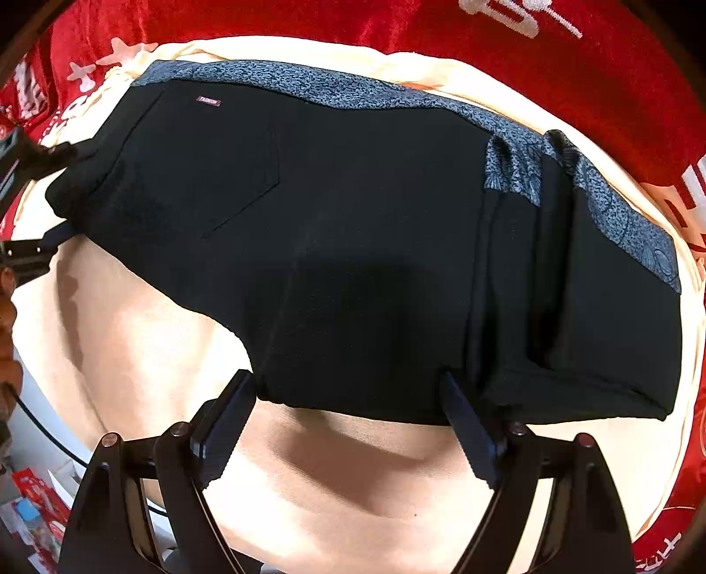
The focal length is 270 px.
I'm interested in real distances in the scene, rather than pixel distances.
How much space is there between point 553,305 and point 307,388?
137mm

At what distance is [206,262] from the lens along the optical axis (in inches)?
5.10

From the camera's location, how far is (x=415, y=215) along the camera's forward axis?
0.436ft

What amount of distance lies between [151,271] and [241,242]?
6.3 centimetres

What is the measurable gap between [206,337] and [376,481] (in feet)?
0.373

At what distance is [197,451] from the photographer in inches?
2.43

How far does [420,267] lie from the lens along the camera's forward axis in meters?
0.127

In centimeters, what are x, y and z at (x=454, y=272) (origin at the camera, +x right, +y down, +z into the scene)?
(5.2, -1.3, 12.6)

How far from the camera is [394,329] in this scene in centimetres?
12.3

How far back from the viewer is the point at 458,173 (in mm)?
140

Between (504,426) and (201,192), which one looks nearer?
(504,426)

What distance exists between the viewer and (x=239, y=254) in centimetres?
12.9

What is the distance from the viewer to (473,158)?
0.142 metres

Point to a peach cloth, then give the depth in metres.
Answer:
[132, 353], 0.121 metres

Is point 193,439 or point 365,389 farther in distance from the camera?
point 365,389

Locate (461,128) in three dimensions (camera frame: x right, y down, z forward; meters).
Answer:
(0.076, -0.115, 0.146)
